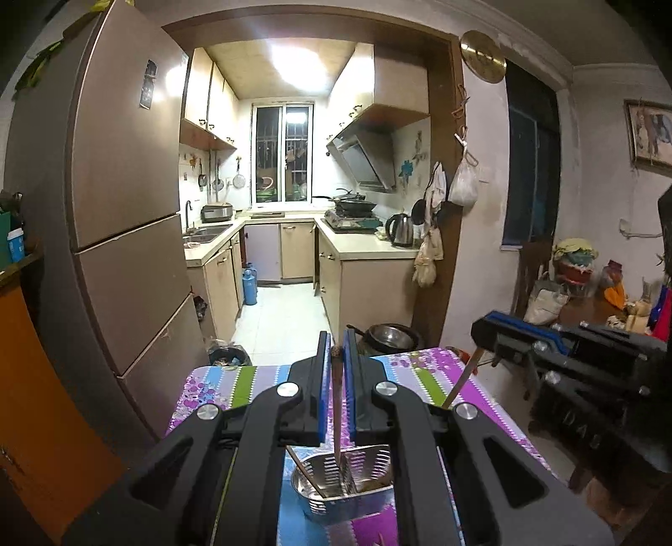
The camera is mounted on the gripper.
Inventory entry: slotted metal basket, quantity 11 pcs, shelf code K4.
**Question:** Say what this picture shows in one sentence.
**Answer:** A black gripper is held over a table with a colourful cloth, with a small kitchen visible through a wide opening behind it.

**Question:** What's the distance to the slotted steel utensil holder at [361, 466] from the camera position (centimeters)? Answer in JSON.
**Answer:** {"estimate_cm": 31.8}

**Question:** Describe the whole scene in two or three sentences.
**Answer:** A table with a striped, flowered cloth stands in front of a wood-framed opening into a narrow kitchen, and a slotted metal basket sits on it between black gripper arms. The kitchen has pale cabinets, a counter on both sides and a window at the far end. A tall refrigerator stands on the left, and assorted household items are piled up on the right.

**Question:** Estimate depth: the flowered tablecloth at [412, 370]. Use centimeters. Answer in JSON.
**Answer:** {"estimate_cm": 65.6}

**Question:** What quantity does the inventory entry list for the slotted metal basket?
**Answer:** The entry lists a quantity of 11 pcs.

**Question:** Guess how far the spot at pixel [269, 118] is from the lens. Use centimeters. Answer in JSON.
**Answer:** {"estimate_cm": 278.1}

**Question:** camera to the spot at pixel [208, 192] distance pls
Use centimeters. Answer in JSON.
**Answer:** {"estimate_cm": 275.5}

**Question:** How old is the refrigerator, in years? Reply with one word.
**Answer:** Unknown

